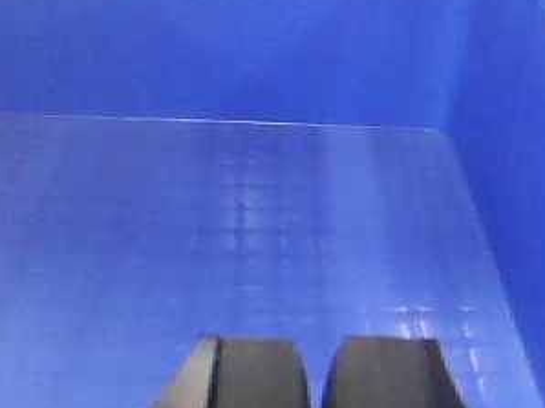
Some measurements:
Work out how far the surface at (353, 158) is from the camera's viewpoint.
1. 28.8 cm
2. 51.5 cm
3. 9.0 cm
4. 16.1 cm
2.
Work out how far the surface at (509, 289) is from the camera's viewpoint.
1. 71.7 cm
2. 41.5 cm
2.
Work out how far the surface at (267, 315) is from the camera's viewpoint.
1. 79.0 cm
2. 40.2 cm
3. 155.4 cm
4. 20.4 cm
2.
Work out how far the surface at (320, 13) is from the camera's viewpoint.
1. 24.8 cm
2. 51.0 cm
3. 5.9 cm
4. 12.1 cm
2.
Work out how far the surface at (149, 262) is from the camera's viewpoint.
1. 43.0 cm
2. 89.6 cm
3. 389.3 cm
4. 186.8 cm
1.
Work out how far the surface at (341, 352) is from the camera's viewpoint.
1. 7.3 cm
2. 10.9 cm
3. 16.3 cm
2.
